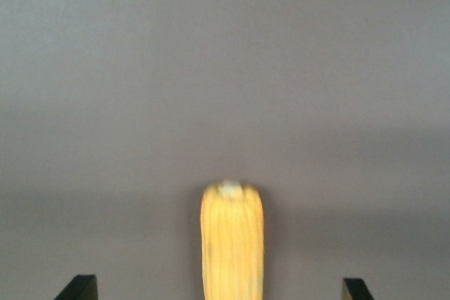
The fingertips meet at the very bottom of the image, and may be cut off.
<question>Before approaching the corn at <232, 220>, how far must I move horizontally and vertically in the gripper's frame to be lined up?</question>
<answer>0.002 m left and 0.024 m down</answer>
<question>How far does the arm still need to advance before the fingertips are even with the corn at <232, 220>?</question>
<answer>0.157 m</answer>
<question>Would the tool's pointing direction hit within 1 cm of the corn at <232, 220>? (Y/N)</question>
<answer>N</answer>
